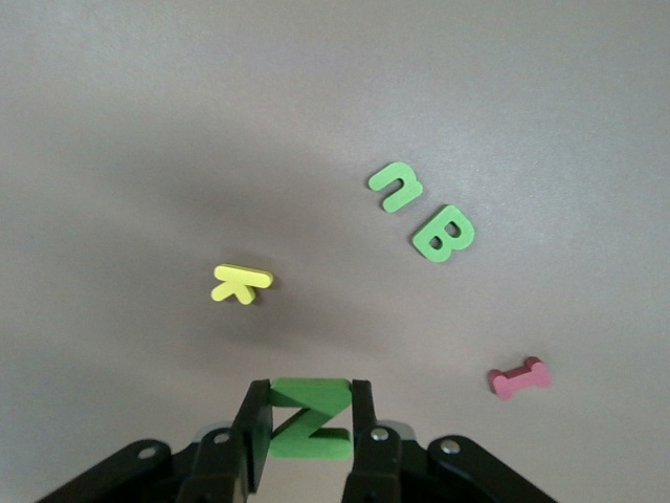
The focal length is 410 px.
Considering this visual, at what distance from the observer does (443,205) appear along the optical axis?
0.229 meters

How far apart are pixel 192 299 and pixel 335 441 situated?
0.138m

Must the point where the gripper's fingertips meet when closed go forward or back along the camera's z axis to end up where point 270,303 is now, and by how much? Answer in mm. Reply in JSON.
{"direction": "forward", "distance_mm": 82}

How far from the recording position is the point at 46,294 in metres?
0.254

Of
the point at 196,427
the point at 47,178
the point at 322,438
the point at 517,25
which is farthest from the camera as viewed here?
the point at 196,427

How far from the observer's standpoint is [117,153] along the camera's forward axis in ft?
0.770

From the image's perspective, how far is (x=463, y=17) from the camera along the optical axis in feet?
0.690

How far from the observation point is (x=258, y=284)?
0.235m

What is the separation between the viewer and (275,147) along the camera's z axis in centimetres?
22.9

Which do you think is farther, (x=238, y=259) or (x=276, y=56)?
(x=238, y=259)

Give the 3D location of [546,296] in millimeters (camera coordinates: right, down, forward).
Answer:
(122, 25, 234)

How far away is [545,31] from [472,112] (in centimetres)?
5.4

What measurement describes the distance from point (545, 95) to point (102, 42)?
0.805 ft

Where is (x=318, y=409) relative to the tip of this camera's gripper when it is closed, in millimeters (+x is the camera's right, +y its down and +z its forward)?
(4, -2, -14)

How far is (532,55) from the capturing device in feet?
0.694

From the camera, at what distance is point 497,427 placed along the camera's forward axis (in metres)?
0.251

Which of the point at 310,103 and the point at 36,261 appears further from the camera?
the point at 36,261

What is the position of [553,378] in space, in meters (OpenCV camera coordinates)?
(0.130, 0.076, 0.243)

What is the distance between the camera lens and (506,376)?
23.8 cm

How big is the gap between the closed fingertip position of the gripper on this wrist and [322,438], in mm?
17

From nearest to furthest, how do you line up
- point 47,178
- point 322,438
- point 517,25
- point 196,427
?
point 322,438 < point 517,25 < point 47,178 < point 196,427

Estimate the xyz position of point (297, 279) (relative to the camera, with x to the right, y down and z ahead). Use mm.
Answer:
(-23, 16, 242)

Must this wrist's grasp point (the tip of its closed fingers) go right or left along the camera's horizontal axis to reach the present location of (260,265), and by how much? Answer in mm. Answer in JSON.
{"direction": "left", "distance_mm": 35}

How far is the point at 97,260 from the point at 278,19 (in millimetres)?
177

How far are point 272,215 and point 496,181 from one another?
128 millimetres

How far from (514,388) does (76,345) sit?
0.274 metres

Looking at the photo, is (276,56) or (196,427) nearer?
(276,56)
